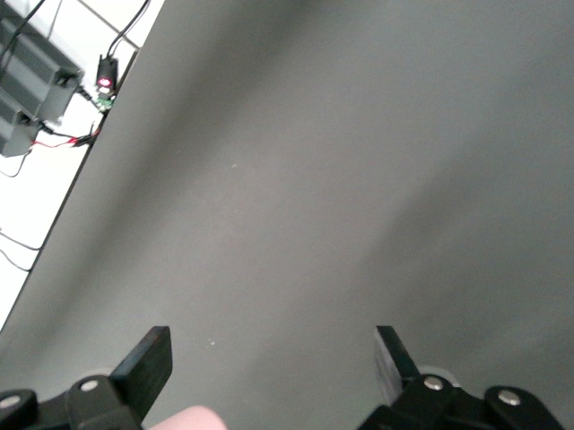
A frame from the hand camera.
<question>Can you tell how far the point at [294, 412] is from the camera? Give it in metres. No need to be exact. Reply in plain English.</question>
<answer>In camera coordinates, the point at [294, 412] has a depth of 0.76m.</answer>
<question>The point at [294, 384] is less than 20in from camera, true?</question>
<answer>No.</answer>
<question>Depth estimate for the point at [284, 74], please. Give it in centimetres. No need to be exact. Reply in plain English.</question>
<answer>In camera coordinates, the point at [284, 74] has a depth of 55cm.</answer>
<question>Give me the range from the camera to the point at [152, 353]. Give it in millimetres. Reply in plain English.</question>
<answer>The camera is separated from the point at [152, 353] by 132mm.</answer>
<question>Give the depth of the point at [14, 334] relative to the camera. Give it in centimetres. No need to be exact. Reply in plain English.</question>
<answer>In camera coordinates, the point at [14, 334] has a depth of 90cm.</answer>
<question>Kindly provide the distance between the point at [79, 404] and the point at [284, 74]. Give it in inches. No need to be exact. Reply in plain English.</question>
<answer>The distance separating the point at [79, 404] and the point at [284, 74] is roughly 21in.</answer>
